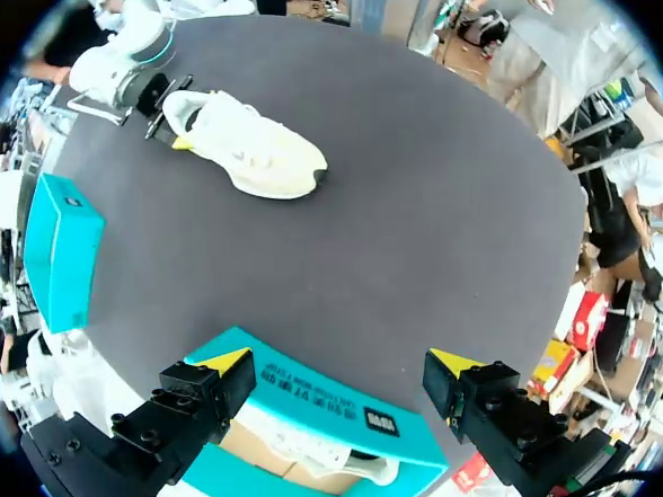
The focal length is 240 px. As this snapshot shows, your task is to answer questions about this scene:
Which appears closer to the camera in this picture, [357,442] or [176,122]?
[357,442]

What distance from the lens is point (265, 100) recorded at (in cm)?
36.0

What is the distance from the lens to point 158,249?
352mm

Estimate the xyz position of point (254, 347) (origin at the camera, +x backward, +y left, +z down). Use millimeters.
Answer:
(-313, 114, 143)

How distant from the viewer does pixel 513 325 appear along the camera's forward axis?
335 mm

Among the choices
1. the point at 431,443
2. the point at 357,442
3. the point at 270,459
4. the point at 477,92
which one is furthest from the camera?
the point at 477,92

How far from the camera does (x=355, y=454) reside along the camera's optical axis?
0.272 metres

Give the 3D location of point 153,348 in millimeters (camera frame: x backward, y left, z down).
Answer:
(-344, 355, 190)

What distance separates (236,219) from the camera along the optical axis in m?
0.351

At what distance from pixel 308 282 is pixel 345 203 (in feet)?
0.420

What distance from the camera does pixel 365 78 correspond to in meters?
0.360

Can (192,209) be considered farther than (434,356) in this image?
Yes

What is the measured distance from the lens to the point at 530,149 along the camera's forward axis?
1.147 feet

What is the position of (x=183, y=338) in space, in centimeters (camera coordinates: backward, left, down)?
(-34.4, 26.6, 15.5)

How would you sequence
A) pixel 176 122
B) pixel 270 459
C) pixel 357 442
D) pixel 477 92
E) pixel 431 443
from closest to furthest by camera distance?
pixel 357 442 → pixel 431 443 → pixel 176 122 → pixel 270 459 → pixel 477 92

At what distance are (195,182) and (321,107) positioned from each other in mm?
250

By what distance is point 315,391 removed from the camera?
279mm

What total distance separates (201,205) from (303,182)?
19.2 centimetres

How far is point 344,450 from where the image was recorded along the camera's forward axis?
232mm

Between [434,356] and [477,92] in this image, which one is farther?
[477,92]

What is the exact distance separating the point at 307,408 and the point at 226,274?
230 millimetres

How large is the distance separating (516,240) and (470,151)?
7.24 inches

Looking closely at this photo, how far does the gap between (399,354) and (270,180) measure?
31.7 centimetres
